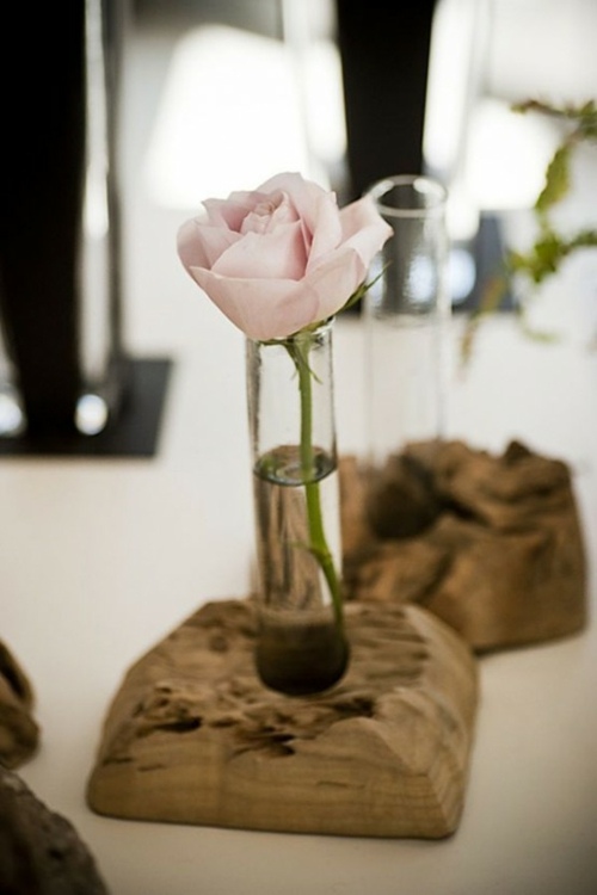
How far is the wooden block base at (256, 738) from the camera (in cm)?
61.3
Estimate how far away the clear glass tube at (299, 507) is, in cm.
60.8
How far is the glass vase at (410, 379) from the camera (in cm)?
70.3
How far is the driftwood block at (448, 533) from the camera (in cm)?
70.8
